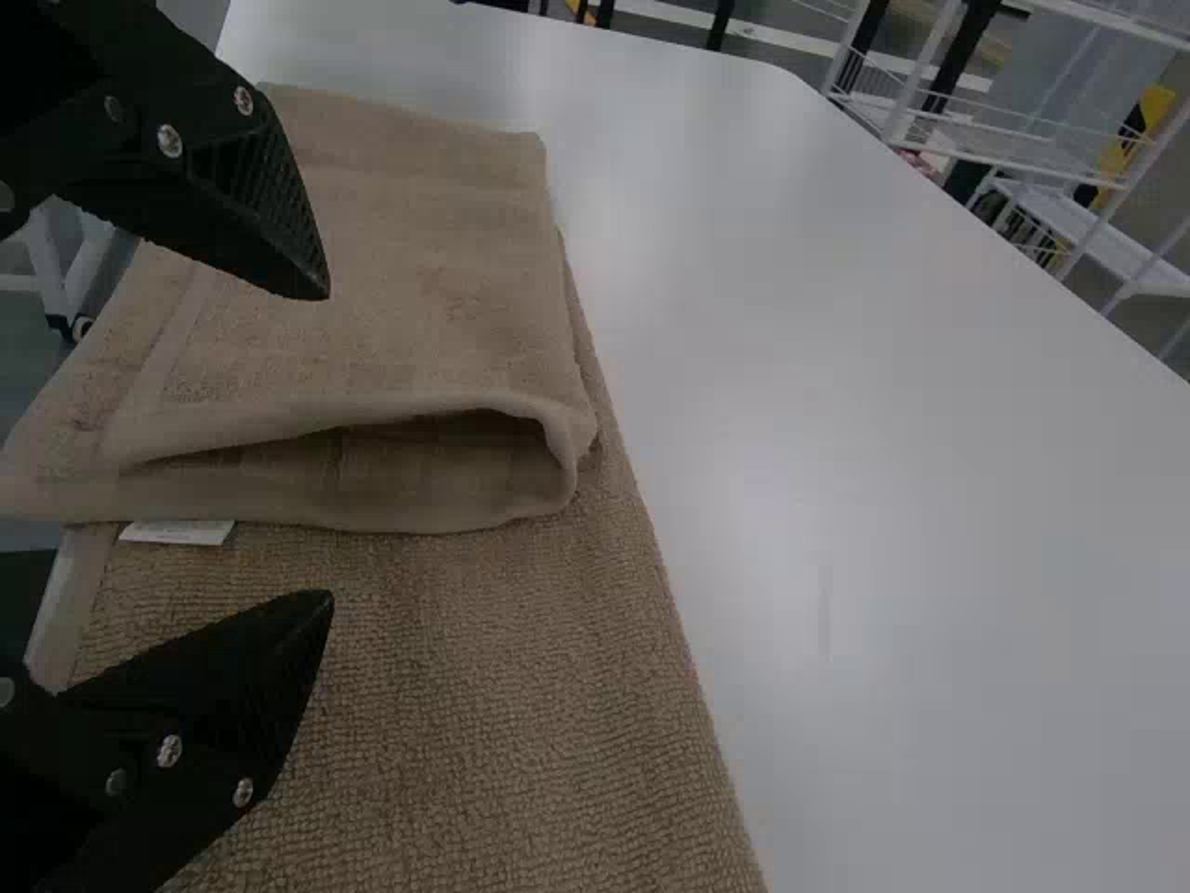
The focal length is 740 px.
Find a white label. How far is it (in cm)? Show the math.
Location: (142, 531)
Edges: (121, 533), (229, 533)
Size in pixels = 229 − 121 = 108 px
Real size ≈ 3.0 cm
Distance = focal length × real size / size in pixels = 740 × 3.0 / 108 = 20.6 cm
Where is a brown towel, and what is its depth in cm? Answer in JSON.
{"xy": [506, 735], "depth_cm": 18.5}
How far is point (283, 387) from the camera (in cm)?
25.6
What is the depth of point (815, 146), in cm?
67.0
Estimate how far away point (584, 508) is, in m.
0.25
